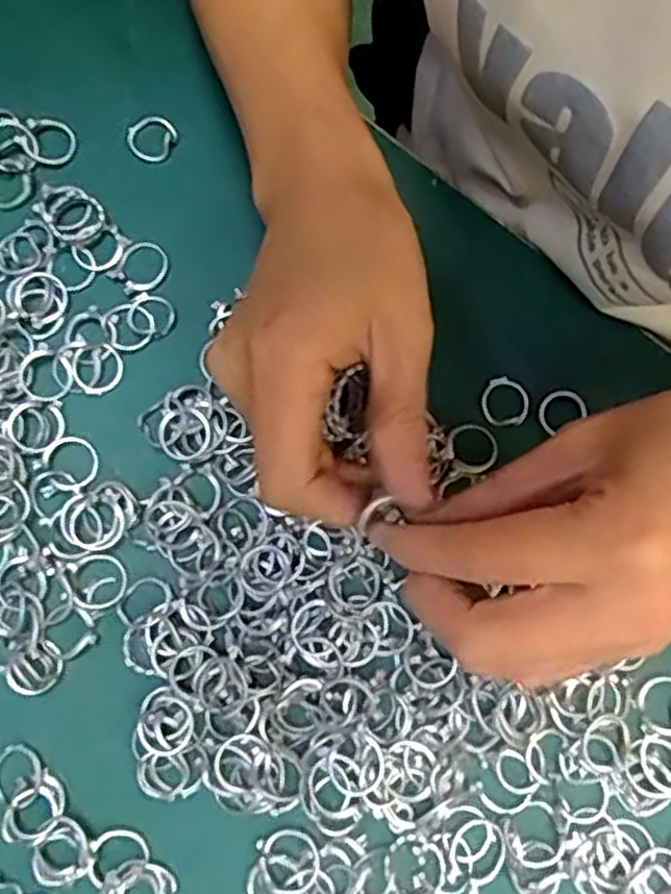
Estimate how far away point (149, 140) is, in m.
0.349
